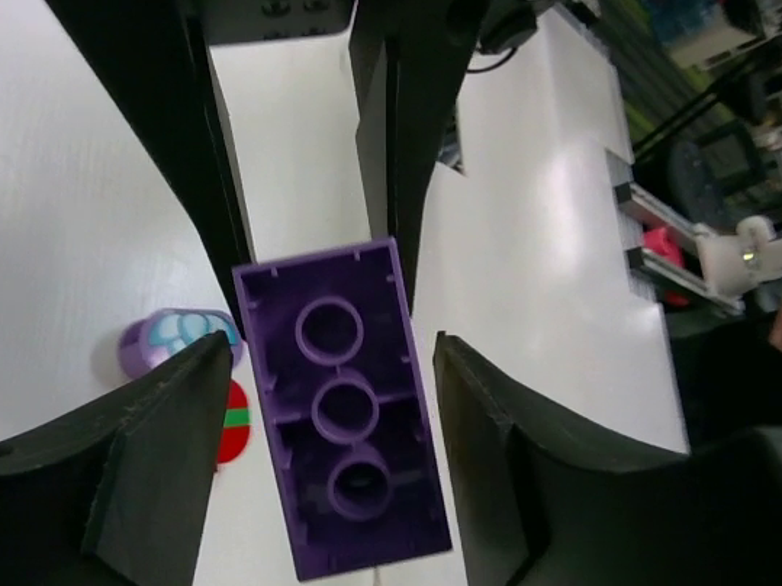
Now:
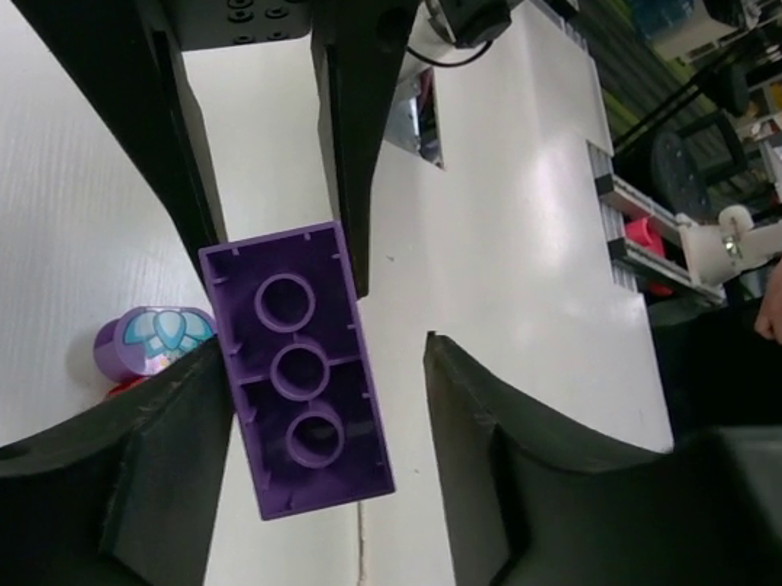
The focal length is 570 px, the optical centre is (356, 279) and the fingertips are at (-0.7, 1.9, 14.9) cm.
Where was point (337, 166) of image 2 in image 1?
[388, 172]
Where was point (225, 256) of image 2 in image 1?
[262, 277]
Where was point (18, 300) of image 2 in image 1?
[44, 299]
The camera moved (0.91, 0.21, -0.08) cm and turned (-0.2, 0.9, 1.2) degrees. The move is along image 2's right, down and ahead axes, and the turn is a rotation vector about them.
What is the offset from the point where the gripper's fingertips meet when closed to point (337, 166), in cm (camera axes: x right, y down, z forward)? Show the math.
In image 1: (388, 172)
Lens distortion: small
Without the rotation = (388, 172) rotated by (0.2, -0.9, -1.2) degrees = (377, 169)
Disparity in x = 377 - 337 = 40 px
Pixels from centre = 377 - 356 = 21 px
Depth = (focal length * move right - pixels from centre * move ahead) / disparity = (570 * 0.91 - 21 * (-0.08)) / 40 = (518.7 - (-1.68)) / 40 = 520.38 / 40 = 13.0 cm
Right of the camera = (x - centre x) * depth / focal length = (337 - 356) * 13.0 / 570 = -0.4 cm
Down from the camera = (y - centre y) * depth / focal length = (166 - 279) * 13.0 / 570 = -2.6 cm
From the fingertips = (right, down, depth) - fingertips = (-0.4, -2.6, 13.0) - (-0.7, 1.9, 14.9) = (0.3, -4.5, -1.9) cm
Between the fingers? no
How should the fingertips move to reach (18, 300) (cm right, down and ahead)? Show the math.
In image 1: (44, 299)
Lens distortion: small, but the point shifts too little to triangulate reliably
Estimated depth ~ 29.6 cm
Right of the camera ~ -17.8 cm
Down from the camera ~ 1.1 cm
From the fingertips = (right, down, depth) - fingertips = (-17.8, 1.1, 29.6) - (-0.7, 1.9, 14.9) = (-17.1, -0.8, 14.7) cm
Between the fingers? no
